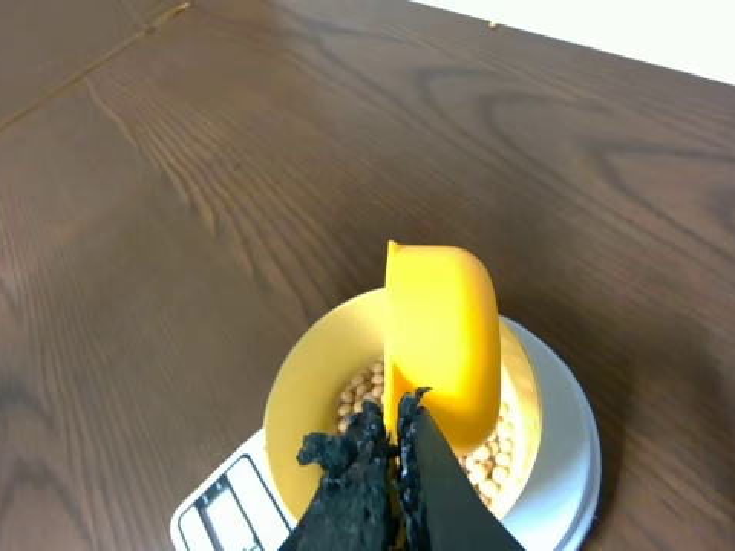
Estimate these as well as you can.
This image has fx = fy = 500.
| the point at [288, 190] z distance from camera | 17.5 in |
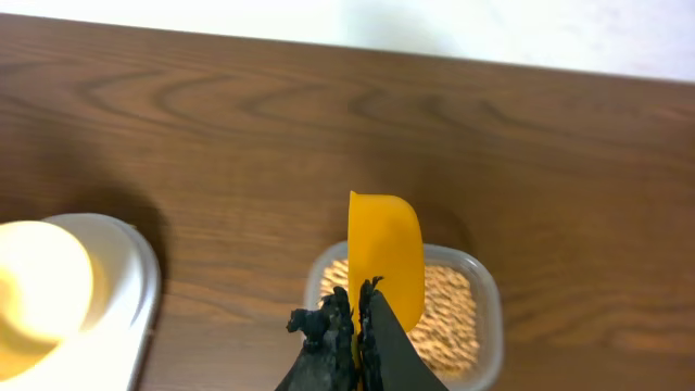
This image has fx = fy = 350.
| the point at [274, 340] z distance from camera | 13.4 in |
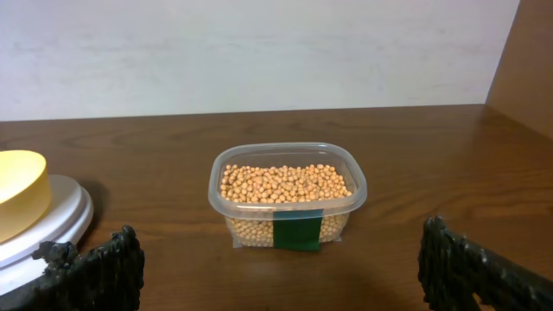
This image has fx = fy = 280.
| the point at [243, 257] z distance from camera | 11.5 in |
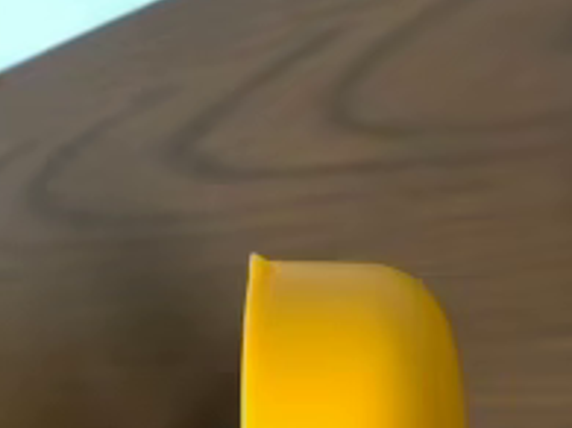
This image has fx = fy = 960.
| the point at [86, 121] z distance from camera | 21.1 in |
